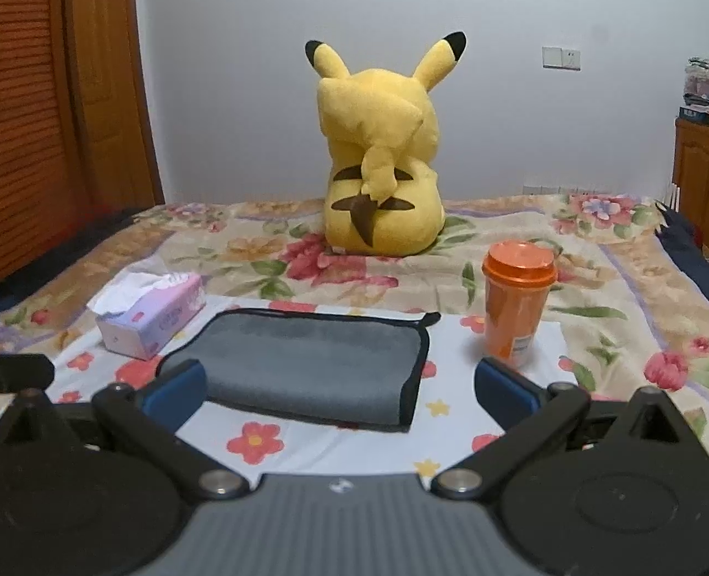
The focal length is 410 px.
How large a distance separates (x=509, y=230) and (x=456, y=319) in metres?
0.37

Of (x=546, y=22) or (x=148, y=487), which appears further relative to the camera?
(x=546, y=22)

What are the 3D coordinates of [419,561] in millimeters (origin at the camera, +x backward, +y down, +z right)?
(-42, 34, 8)

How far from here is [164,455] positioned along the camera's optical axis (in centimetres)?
6.2

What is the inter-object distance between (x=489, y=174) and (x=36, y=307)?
1607mm

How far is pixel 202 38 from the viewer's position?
4.965ft

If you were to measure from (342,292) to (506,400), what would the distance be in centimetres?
55.0

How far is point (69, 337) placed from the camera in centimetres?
54.7

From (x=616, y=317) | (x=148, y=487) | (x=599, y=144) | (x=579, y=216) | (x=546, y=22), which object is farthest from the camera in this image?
(x=599, y=144)

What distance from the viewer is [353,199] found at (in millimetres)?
713

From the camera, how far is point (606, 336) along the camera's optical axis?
47.5cm

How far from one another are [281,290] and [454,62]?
56.0cm

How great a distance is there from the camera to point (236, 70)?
1568mm

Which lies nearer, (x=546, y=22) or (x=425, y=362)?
(x=425, y=362)

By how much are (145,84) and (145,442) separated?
84.59 inches

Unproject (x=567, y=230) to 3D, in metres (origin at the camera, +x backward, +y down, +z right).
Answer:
(-0.793, -0.120, 0.463)

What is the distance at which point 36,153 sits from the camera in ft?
2.35

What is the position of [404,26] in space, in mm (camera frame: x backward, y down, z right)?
(-1361, -1028, 203)

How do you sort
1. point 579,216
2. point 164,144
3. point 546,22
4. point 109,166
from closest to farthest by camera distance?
point 579,216, point 546,22, point 109,166, point 164,144

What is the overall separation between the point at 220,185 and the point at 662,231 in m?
1.80

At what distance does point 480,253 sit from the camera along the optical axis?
0.72 m

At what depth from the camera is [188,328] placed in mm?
544

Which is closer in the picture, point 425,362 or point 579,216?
point 425,362
